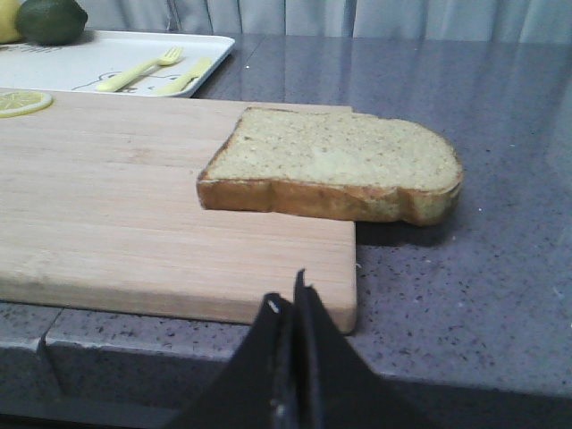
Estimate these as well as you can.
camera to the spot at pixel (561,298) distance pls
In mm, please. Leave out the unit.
209
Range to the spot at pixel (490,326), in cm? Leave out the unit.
19.4
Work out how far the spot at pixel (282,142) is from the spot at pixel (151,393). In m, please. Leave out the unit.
0.162
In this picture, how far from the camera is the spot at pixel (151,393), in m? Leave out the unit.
0.191
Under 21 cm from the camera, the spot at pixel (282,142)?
no
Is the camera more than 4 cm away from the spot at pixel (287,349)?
yes
